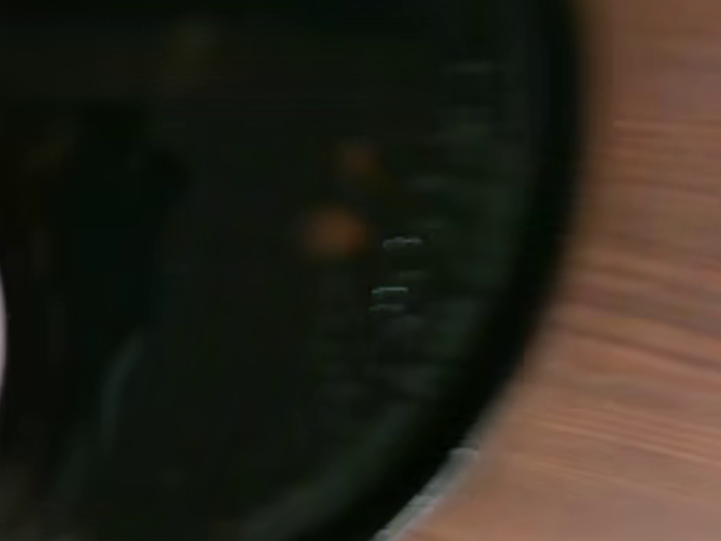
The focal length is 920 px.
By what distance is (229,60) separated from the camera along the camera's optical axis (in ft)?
1.049

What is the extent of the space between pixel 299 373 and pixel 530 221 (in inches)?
3.46

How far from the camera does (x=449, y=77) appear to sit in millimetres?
307

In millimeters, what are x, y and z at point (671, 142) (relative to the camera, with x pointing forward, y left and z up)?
(302, -91, 38)

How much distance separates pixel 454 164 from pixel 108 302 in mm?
130

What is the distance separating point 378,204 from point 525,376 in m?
0.071

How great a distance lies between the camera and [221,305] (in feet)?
1.041

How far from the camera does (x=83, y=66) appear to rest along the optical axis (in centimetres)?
32.9

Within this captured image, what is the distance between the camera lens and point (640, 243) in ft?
0.989

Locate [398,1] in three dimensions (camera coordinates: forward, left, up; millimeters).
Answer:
(310, -11, 88)

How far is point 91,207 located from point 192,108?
52 millimetres

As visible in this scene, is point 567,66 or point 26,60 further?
point 26,60

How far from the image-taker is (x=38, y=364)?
32.8 cm

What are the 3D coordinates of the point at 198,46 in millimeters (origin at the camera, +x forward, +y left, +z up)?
(322, 58, 80)

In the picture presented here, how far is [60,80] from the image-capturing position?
330 millimetres

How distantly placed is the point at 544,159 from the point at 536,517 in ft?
0.364

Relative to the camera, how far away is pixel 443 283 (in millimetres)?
306

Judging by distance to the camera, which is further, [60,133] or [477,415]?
[60,133]

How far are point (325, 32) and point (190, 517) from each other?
174 mm

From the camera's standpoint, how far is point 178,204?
32.1cm
